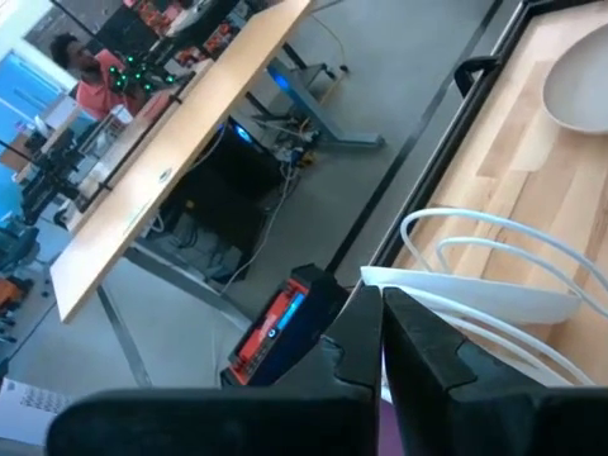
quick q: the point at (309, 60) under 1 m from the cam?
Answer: no
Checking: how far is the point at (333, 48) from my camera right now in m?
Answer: roughly 3.23 m
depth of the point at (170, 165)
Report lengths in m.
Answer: roughly 1.81 m
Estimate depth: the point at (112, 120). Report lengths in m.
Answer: roughly 2.77 m
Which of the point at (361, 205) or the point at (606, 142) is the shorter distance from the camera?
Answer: the point at (606, 142)
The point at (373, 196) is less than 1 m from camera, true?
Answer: no
